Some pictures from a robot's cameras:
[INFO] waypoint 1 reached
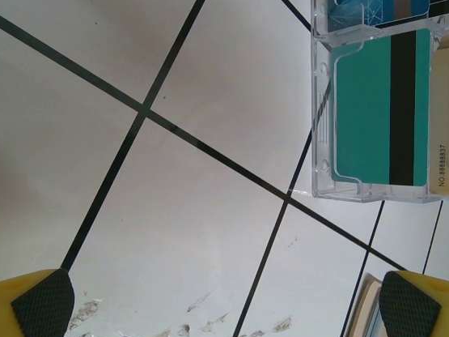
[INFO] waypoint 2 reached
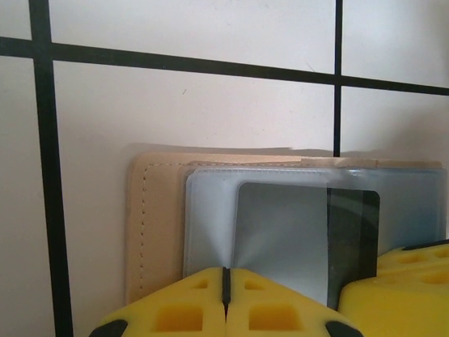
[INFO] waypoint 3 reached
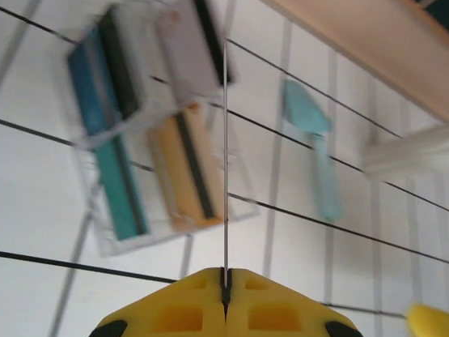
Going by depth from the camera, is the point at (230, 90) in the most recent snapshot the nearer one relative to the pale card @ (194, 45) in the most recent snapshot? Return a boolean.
False
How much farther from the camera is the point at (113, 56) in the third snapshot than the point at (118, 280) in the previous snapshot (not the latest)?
17.1 cm.
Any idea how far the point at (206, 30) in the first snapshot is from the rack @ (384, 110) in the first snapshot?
~11.0 cm.
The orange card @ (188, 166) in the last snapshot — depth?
~24.9 cm.
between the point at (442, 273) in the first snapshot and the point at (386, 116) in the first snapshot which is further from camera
The point at (442, 273) in the first snapshot.
